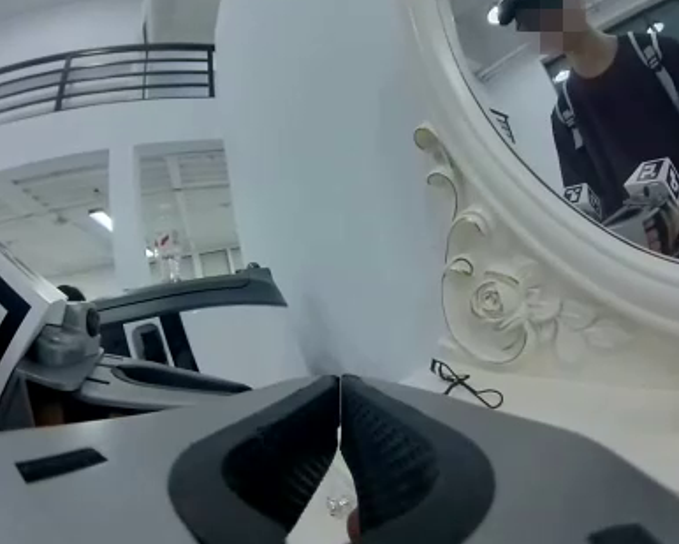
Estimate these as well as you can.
(1) What's the z-distance of the point at (423,277) from the camera (inches)?
Solution: Approximately 16.8 inches.
(2) Are the camera and the point at (430,115) separated by more than 30 inches? Answer yes or no.
Solution: No.
(3) Which is the more faraway one, the point at (271,351) or the point at (451,345)?
Solution: The point at (271,351).
(4) Kindly provide the distance between the point at (430,115) and the point at (493,115). Answer in inches.
Solution: Approximately 3.0 inches.
(5) How far is the point at (164,30) from where the picture was taken (inches)?
Solution: Approximately 90.5 inches.
(6) What is the depth value of the point at (166,303) (inches)?
Solution: Approximately 19.1 inches.
(7) Say the depth of the point at (493,115). Answer in inches.
Solution: Approximately 9.9 inches.
